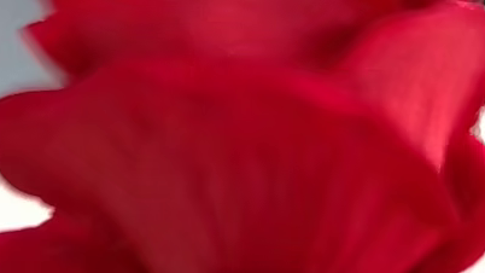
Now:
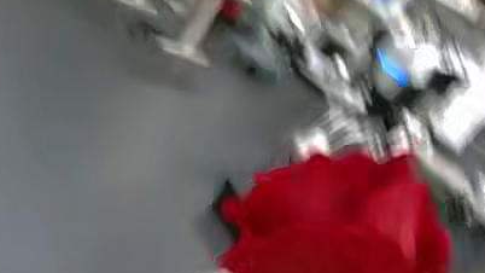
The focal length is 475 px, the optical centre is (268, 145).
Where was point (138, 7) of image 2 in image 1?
out of view
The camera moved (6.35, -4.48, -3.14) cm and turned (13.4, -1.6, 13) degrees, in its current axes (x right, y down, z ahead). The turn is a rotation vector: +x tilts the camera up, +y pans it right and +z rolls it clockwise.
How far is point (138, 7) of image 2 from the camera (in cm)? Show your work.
Same point in image 1: out of view, so can't triangulate
Estimated depth: about 460.0 cm
